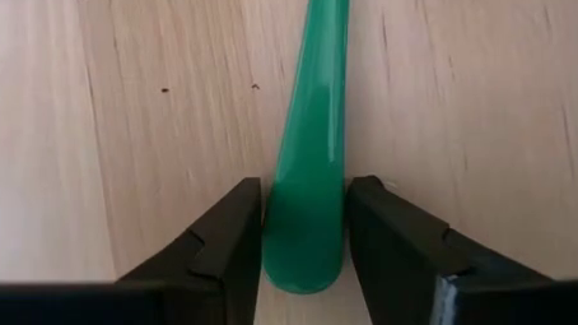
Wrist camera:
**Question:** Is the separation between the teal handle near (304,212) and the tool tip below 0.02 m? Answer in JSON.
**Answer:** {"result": true}

